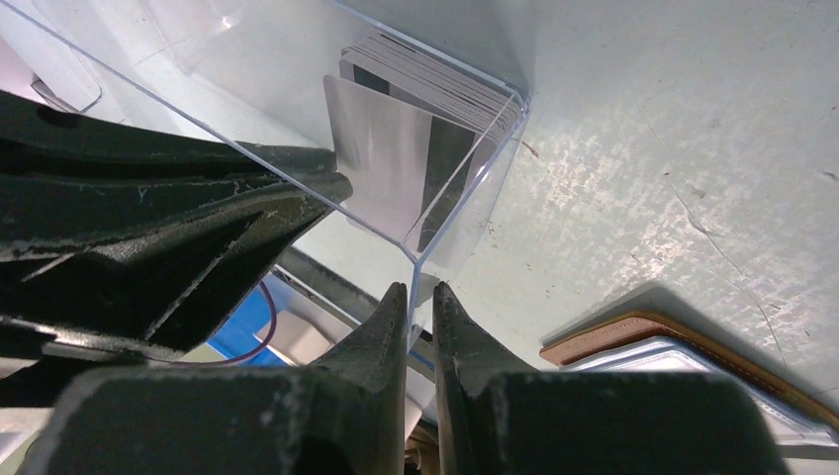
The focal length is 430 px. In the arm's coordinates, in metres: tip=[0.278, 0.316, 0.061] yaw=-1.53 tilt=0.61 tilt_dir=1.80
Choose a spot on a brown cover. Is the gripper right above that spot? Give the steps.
Brown cover: at (639, 326)
Spot straight below the gripper: (486, 203)
Gap right in the picture ~ 0.073 m
Gap up in the picture ~ -0.024 m
Picture right, in the arm's axes = (cos(yaw), sin(yaw)) = (cos(-1.53), sin(-1.53)) = (0.041, -0.999)
Picture up, in the arm's axes = (-sin(yaw), cos(yaw)) = (0.999, 0.041)
Move = gap right * picture right + gap up * picture up = 0.073 * (0.041, -0.999) + (-0.024) * (0.999, 0.041) = (-0.021, -0.074) m
Goal = tip + move = (0.278, 0.316) + (-0.021, -0.074) = (0.257, 0.242) m
Distance to move = sqrt((-0.021)**2 + (-0.074)**2) = 0.077 m
Lined up (within 0.02 m)? 0.077 >= 0.02, so no
